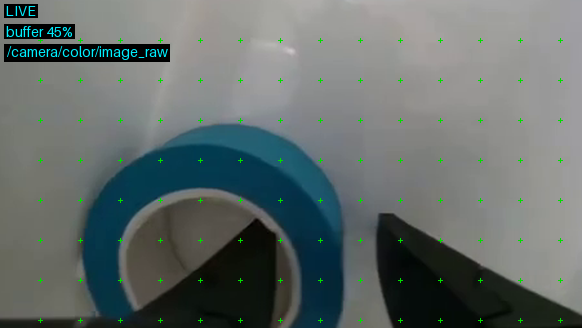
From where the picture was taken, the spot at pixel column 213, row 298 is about 64 mm away.
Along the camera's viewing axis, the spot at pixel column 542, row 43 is 98 mm out.
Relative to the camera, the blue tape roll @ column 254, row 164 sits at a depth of 89 mm.
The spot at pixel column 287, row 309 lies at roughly 100 mm from the camera.
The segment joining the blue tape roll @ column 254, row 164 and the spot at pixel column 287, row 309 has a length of 37 mm.
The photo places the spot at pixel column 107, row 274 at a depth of 103 mm.
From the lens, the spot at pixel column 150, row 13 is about 103 mm away.
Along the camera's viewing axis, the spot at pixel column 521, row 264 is 112 mm out.
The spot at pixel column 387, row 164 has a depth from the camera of 108 mm.
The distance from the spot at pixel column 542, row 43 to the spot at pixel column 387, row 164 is 46 mm.
